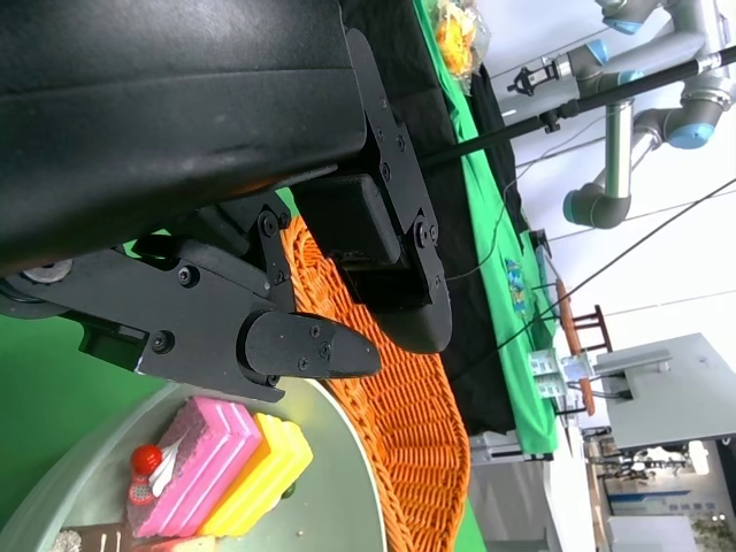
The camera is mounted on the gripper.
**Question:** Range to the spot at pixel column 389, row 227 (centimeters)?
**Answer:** 12.3

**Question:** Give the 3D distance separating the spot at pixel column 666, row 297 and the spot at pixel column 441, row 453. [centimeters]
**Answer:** 171.4

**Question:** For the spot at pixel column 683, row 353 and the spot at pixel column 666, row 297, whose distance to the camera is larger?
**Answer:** spot at pixel column 666, row 297

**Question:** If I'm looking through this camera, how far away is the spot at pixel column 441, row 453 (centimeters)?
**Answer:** 45.2

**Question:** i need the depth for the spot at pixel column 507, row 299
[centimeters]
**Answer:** 91.8

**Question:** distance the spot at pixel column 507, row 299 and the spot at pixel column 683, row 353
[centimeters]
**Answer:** 81.3

